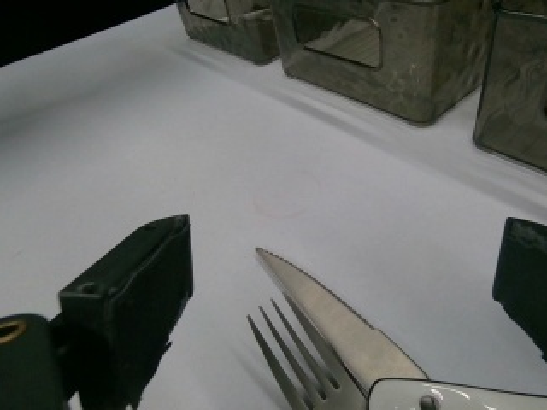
[request] does the knife near 329,318 sit further than 40 centimeters away from the lens
Return JSON.
[reply] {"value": false}
[request] Compute the depth of pixel 28,298 in camera coordinates. Use cm. Return JSON.
[reply] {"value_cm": 20.4}
[request] I need the actual distance from the knife near 329,318 to pixel 308,149, not the on-screen one. Use cm. Return JSON.
[reply] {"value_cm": 12.1}
[request] Say whether pixel 223,161 sits closer to the lens than pixel 98,294 does. Return JSON.
[reply] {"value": false}
[request] Give me the depth of pixel 308,149. Use cm. Return JSON.
[reply] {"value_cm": 24.2}
